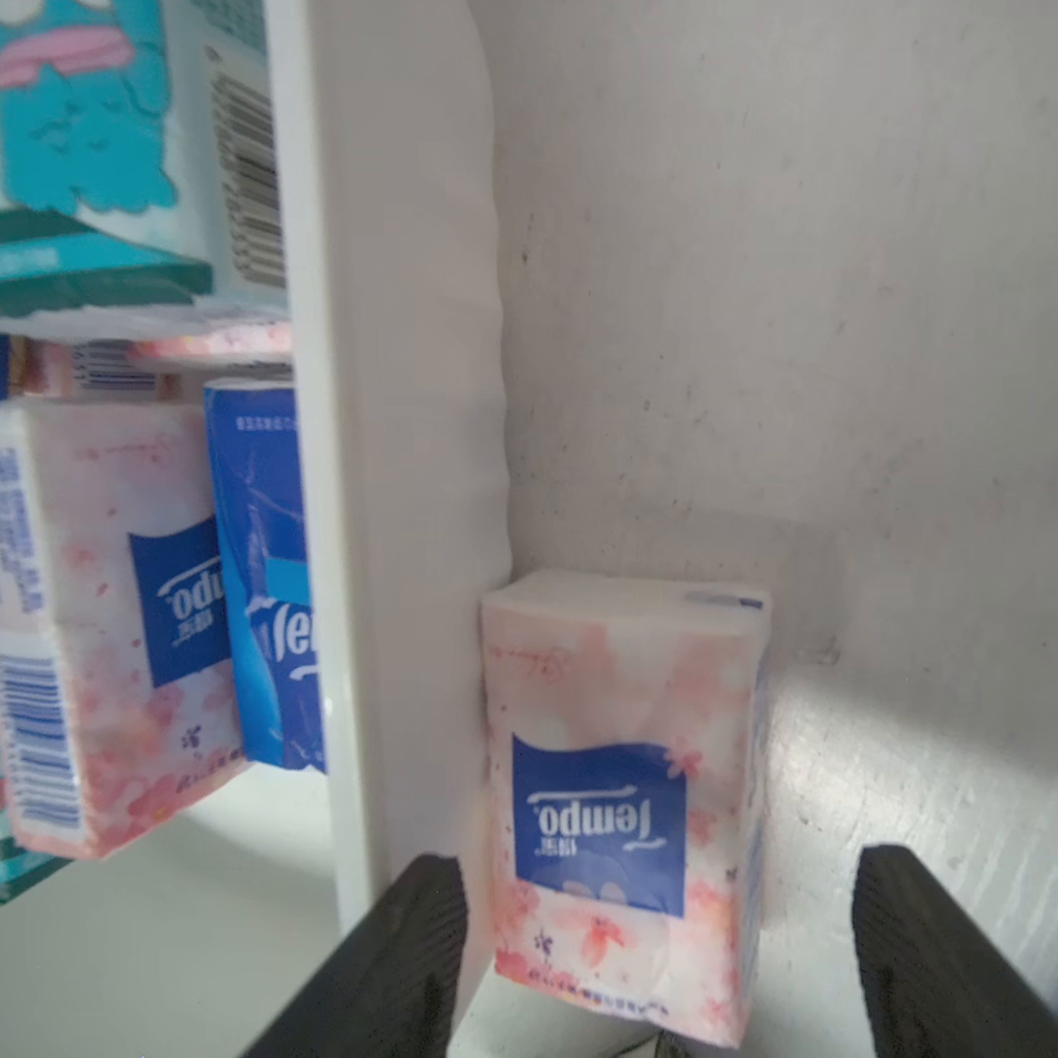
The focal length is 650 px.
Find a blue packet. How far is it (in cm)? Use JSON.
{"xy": [249, 405], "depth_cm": 11.2}
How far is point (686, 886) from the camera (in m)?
0.110
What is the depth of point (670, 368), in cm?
12.4
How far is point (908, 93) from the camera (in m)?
0.106
